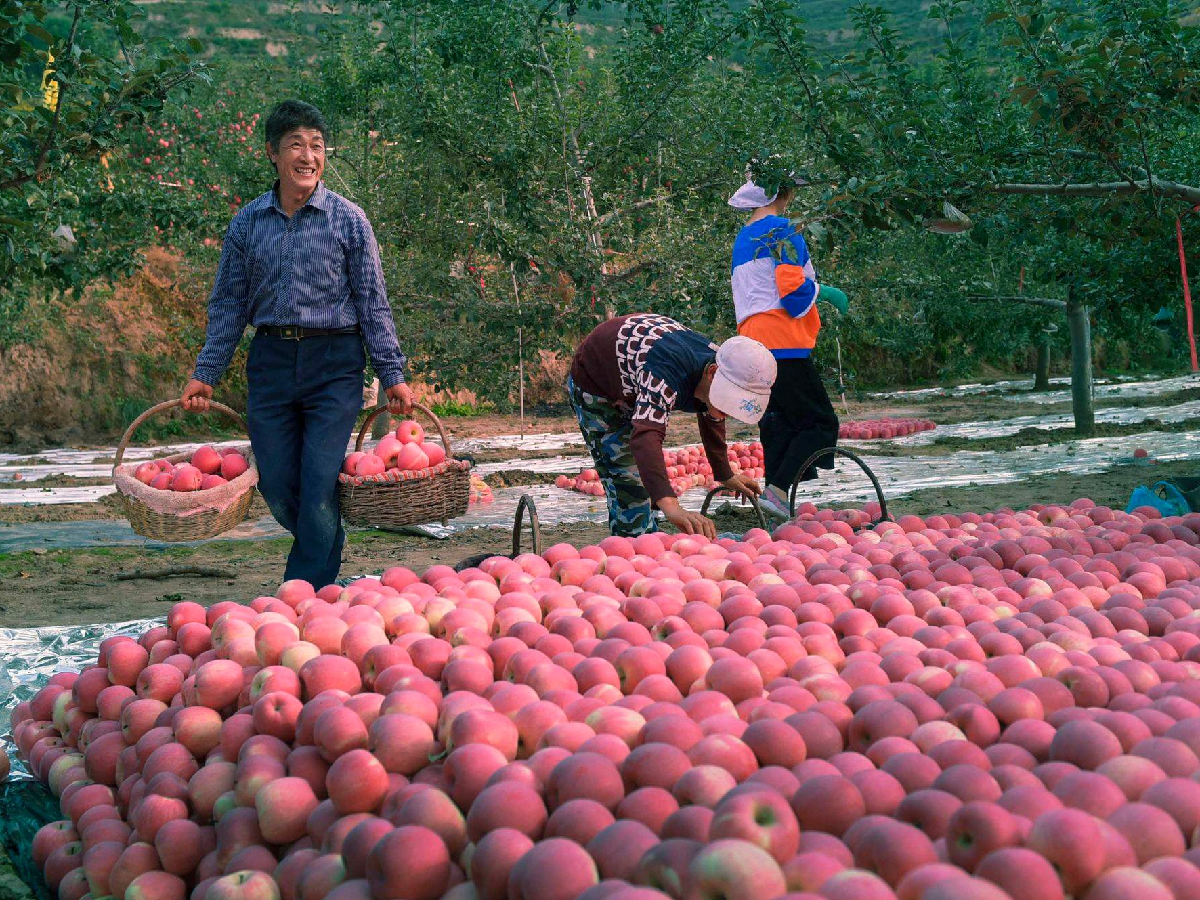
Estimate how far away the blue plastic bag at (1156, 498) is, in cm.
460.2
